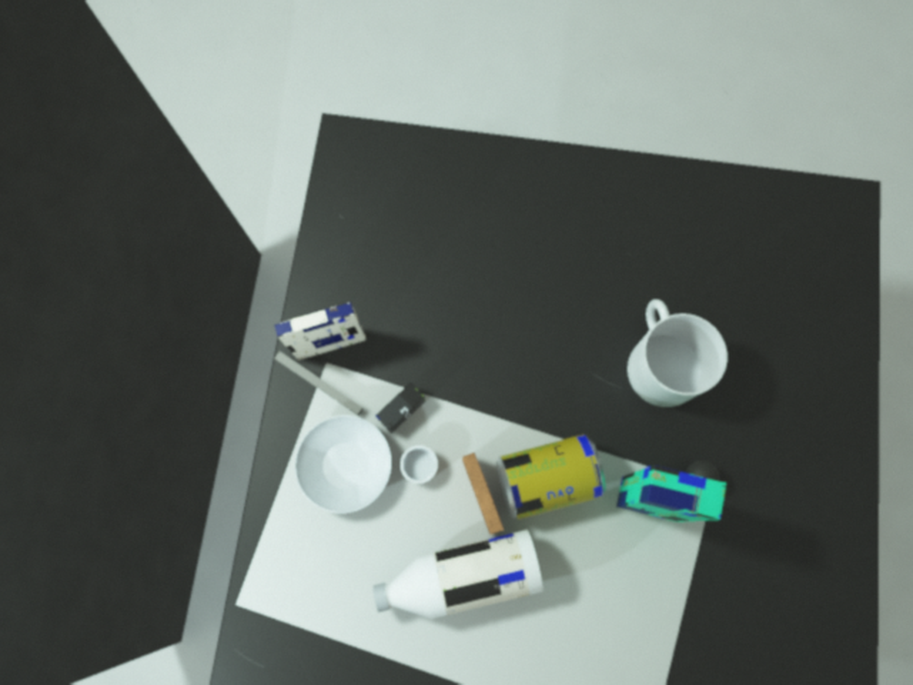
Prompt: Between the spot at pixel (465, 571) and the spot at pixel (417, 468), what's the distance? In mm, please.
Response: 144

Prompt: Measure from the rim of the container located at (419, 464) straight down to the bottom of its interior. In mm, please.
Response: 21

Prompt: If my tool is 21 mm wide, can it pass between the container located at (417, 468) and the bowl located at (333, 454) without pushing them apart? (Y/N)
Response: N

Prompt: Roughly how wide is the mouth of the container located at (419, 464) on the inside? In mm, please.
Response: 39

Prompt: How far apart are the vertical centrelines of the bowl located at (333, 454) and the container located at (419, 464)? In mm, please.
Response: 89

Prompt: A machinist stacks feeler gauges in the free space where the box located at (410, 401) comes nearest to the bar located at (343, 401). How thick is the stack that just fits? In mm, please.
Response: 21

